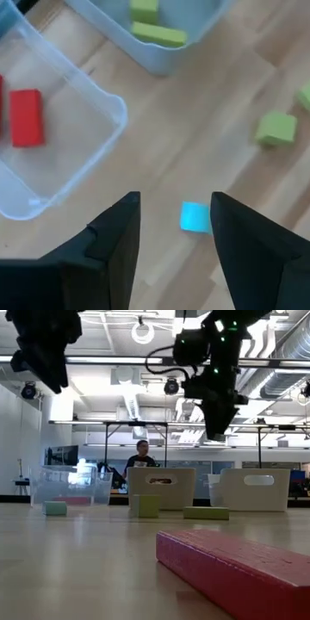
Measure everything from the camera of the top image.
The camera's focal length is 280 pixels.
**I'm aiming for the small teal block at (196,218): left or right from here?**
right

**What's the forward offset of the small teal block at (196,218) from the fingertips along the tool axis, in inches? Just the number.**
7

